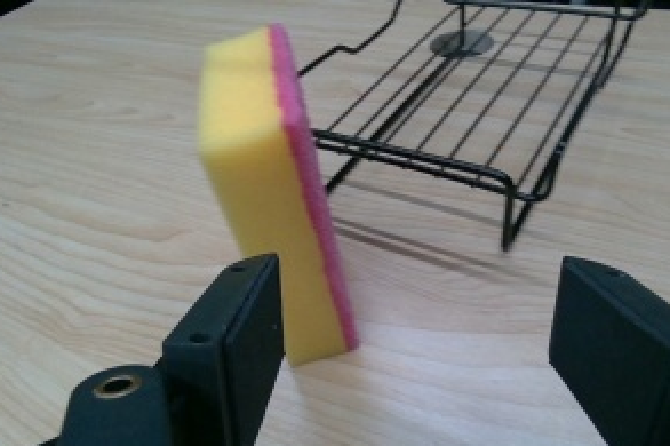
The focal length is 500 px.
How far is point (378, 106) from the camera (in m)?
0.340
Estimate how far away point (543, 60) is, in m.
0.354
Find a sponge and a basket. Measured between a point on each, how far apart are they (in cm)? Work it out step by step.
Sponge: pixel (266, 181), depth: about 13.9 cm
Basket: pixel (488, 104), depth: about 32.4 cm
Offset in the image plane: about 13.4 cm
Depth offset = 32.4 - 13.9 = 18.5 cm
Total distance = sqrt(offset in the image plane^2 + depth offset^2) = sqrt(13.4^2 + 18.5^2) = 22.8 cm
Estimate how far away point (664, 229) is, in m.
0.233
